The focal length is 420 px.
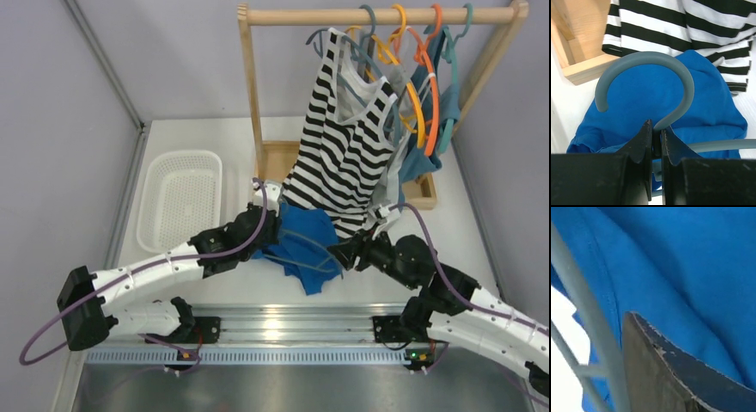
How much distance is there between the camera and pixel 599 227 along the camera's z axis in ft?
1.036

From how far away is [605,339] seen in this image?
18.2 cm

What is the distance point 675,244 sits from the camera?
296mm

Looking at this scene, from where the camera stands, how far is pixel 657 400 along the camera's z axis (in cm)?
9.6

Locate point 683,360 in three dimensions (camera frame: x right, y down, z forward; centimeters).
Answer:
(0.7, 1.2, 10.4)

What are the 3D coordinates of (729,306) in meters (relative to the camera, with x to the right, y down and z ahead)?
(0.048, -0.003, 0.291)

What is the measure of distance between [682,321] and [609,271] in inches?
2.54

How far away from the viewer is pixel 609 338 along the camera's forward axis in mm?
183

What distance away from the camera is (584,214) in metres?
0.304

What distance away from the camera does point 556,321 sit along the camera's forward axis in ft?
1.255

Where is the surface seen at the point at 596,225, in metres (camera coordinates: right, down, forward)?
(-0.044, -0.064, 0.315)

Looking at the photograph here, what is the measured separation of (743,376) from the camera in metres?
0.296

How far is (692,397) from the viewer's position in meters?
0.080

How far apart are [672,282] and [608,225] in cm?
6.6

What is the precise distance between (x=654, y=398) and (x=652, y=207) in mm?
233

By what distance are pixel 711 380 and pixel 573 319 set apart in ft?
0.908

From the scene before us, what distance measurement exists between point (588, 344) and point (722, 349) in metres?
0.124
